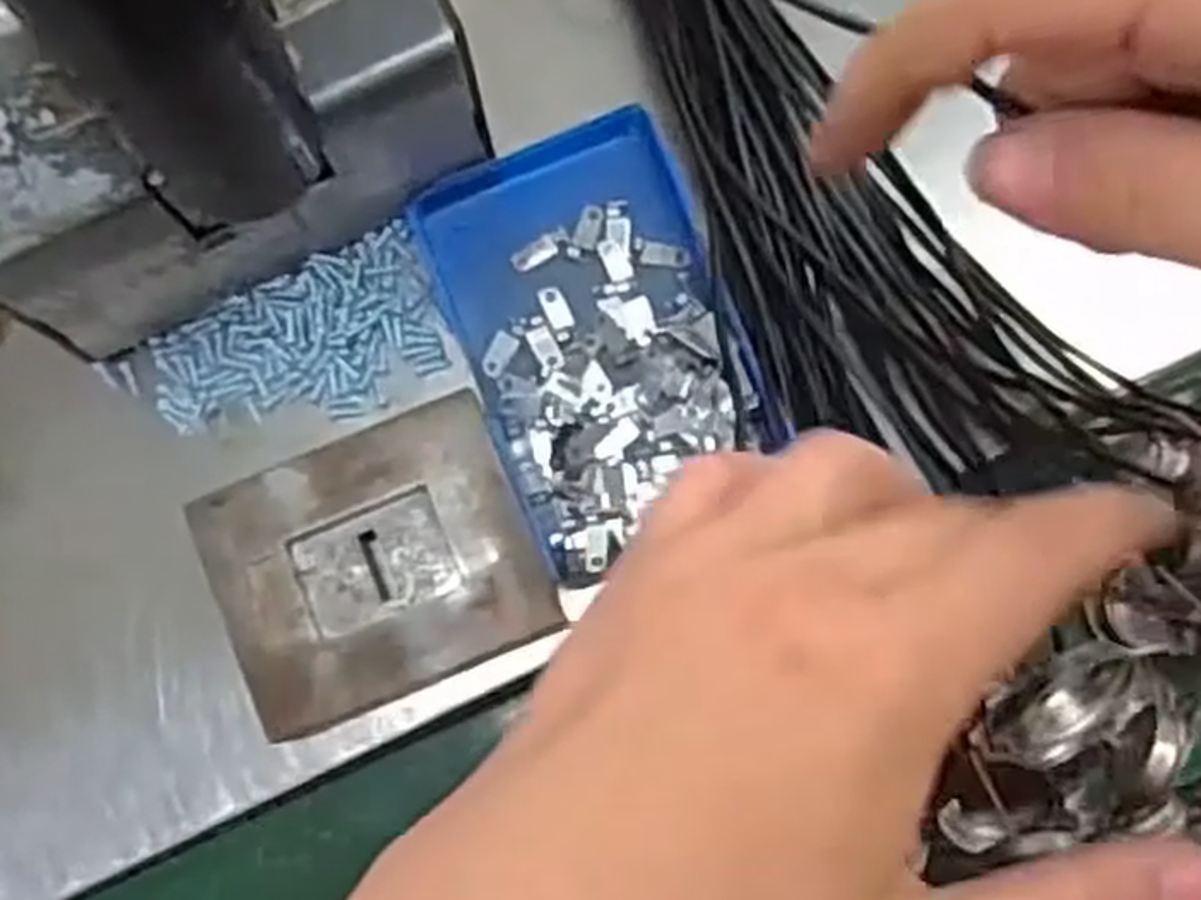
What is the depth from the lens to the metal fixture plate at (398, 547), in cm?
32.4
